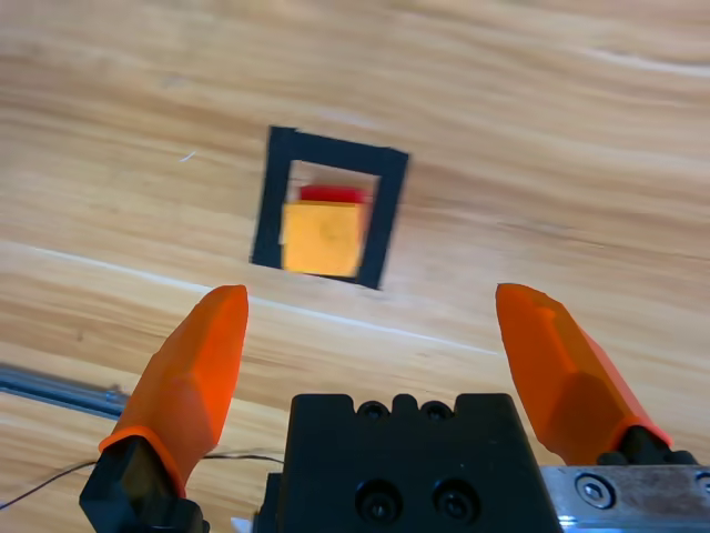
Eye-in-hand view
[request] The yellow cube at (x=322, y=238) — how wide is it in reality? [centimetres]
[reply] roughly 4.5 cm
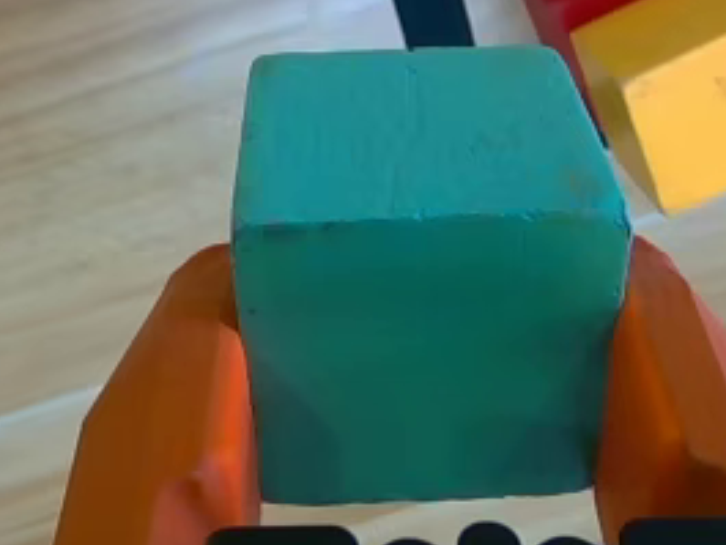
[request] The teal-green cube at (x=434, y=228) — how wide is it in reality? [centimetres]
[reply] roughly 4.0 cm
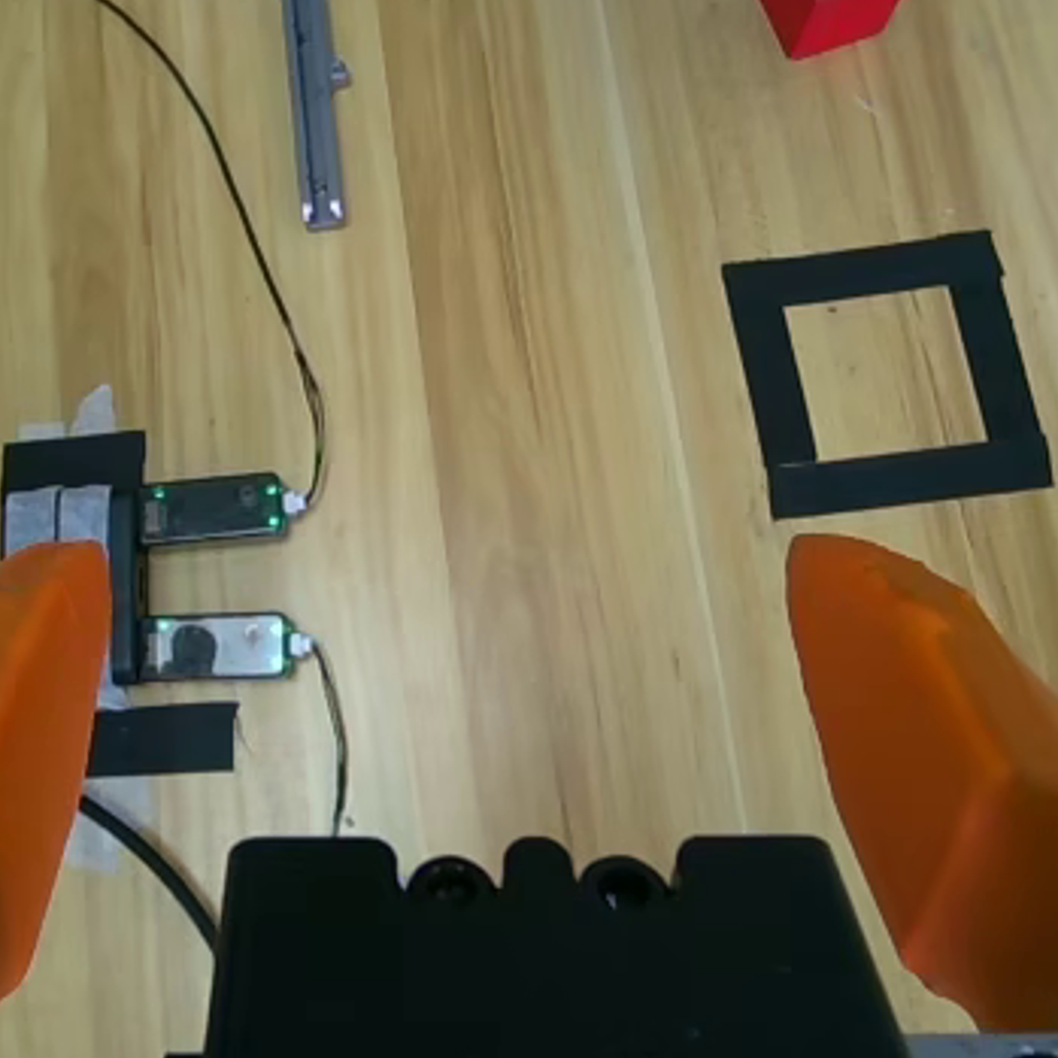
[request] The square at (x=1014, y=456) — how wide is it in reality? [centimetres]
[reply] roughly 10.1 cm
